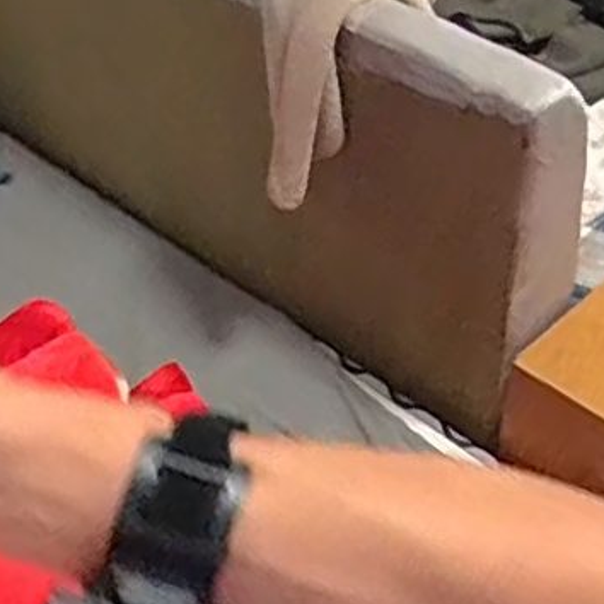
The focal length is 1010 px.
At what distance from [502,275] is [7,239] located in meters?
0.893

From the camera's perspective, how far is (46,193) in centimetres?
179.1

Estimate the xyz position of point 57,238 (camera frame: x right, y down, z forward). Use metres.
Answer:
(-0.410, -0.108, 1.716)

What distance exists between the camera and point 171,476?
1.056 ft

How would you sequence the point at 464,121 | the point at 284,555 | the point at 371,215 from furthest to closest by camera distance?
the point at 371,215 > the point at 464,121 > the point at 284,555

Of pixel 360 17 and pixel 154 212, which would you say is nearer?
pixel 360 17

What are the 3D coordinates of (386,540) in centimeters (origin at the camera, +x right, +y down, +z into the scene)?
(2.6, 7.3, 31.9)

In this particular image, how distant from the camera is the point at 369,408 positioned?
1338 mm

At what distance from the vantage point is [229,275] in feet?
5.217

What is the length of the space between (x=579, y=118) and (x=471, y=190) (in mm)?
159

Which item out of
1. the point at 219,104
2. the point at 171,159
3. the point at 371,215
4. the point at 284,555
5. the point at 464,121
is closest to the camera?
the point at 284,555

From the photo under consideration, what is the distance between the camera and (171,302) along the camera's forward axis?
1.571 meters

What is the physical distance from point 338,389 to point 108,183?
0.667 meters

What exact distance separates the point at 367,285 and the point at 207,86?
0.384 m

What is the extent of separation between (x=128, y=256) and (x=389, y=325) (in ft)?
1.605

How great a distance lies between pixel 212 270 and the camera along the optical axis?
1.615 metres

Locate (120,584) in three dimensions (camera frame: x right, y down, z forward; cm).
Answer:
(-5.5, 8.5, 31.8)

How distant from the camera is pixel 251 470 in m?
0.332

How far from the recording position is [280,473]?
0.330m

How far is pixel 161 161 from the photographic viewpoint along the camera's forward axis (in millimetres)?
1637

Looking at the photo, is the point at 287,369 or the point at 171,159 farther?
the point at 171,159

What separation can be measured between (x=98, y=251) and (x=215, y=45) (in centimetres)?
43.7

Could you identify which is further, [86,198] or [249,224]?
[86,198]
